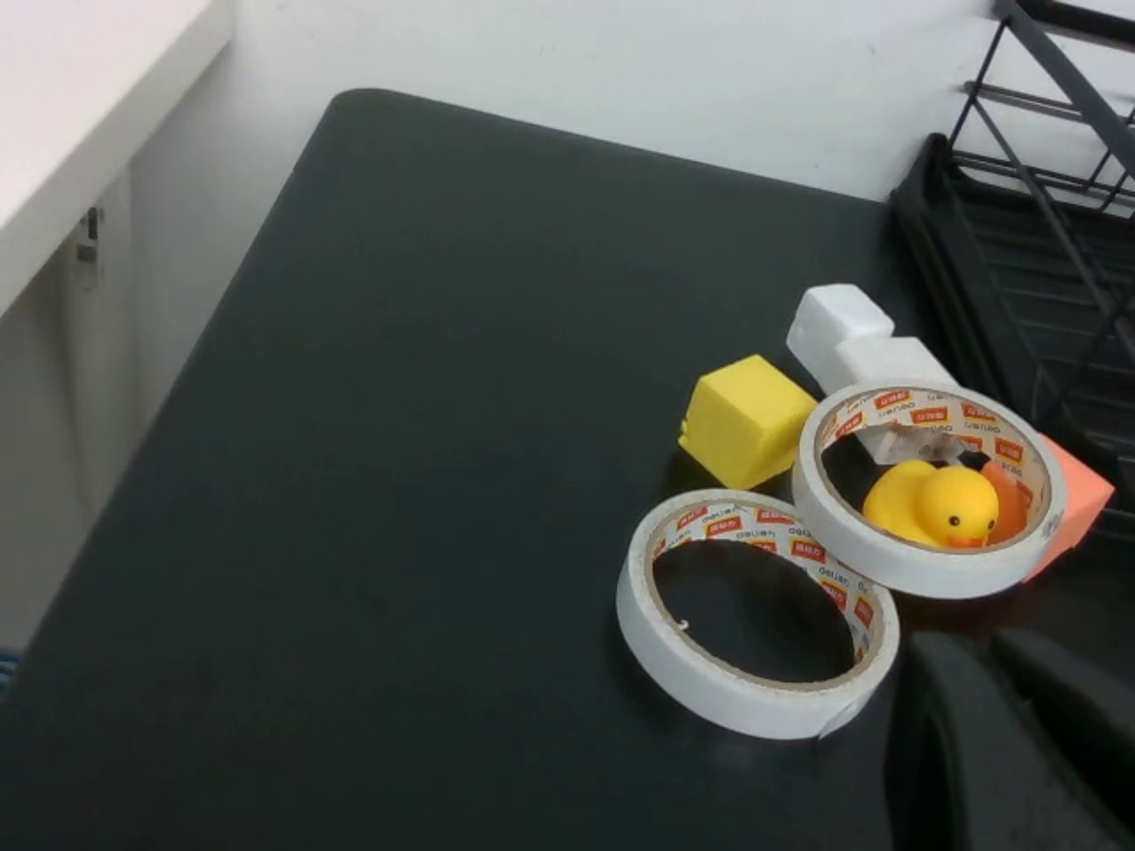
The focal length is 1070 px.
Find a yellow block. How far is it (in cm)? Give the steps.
Position in the image: (747, 415)
Endpoints: (708, 469), (783, 375)
Size in the image = √((783 - 708)² + (469 - 375)²) = 120 px
Physical size ≈ 4.8 cm
Depth = focal length × physical size / size in the image = 1070 × 4.8 / 120 = 42.8 cm
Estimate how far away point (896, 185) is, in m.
0.689
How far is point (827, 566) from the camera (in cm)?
39.4
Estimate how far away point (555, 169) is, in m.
0.617
